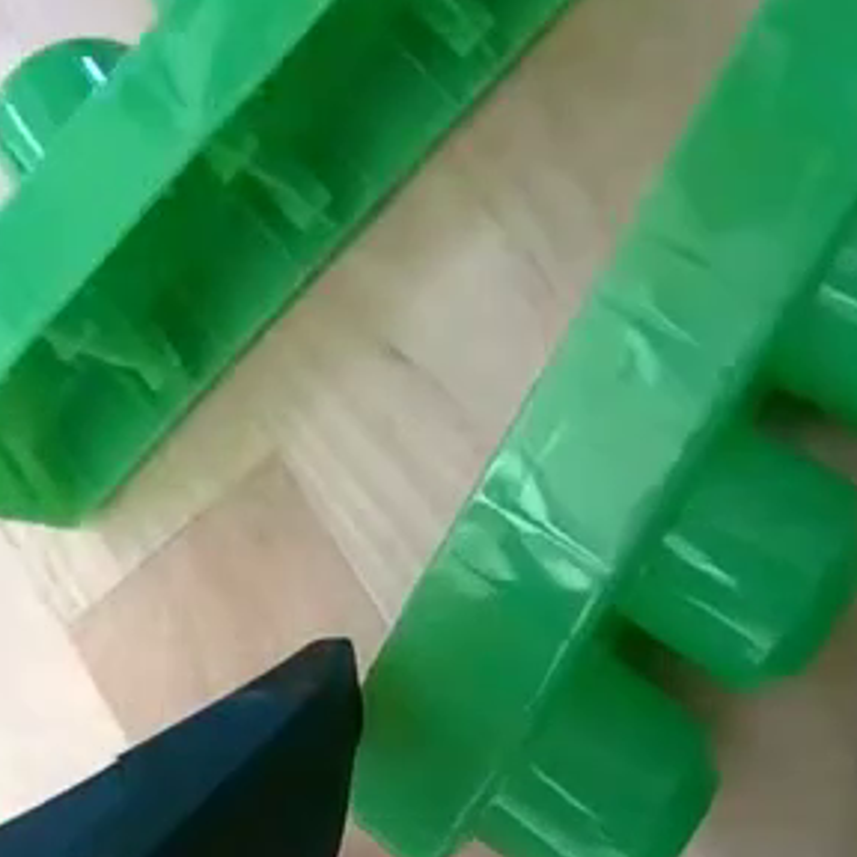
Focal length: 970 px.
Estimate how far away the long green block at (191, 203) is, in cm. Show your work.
True size ≈ 3.9 cm
Edge pixels: (33, 57), (291, 296)
Apparent size = √((291 − 33)² + (296 − 57)²) = 352 px
Depth = focal length × true size / apparent size = 970 × 3.9 / 352 = 10.7 cm
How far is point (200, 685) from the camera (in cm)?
12.4
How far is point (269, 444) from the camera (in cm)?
11.9
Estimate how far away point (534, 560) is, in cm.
9.0
